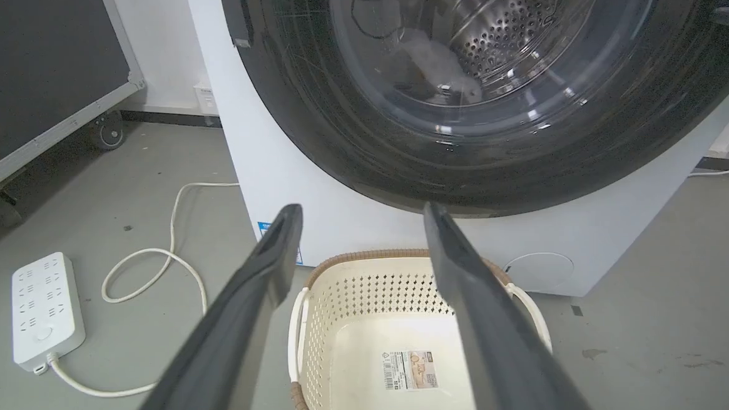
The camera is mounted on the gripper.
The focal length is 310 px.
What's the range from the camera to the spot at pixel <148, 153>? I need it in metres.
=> 0.966m
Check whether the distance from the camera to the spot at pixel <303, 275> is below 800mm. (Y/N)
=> Y
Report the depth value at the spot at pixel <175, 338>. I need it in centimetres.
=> 52.8cm
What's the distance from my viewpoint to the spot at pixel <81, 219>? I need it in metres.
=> 0.748m
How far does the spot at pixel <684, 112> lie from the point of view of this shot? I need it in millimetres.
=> 271mm
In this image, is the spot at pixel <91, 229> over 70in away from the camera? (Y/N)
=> N
